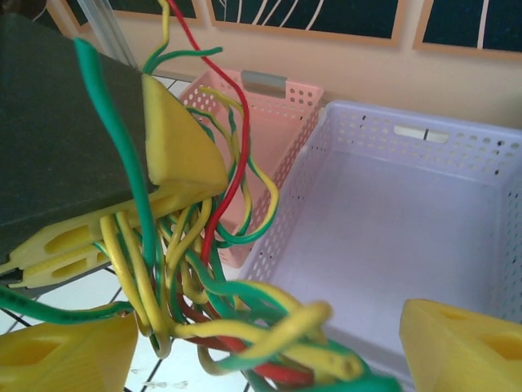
In this wrist-cam shot, is the perforated plastic lilac basket near (392,216) on the left or the right side of the fingers?
right
What is the depth gap between the gripper fingertips and the perforated plastic lilac basket near (392,216), along the approach direction only in cm?
29.8
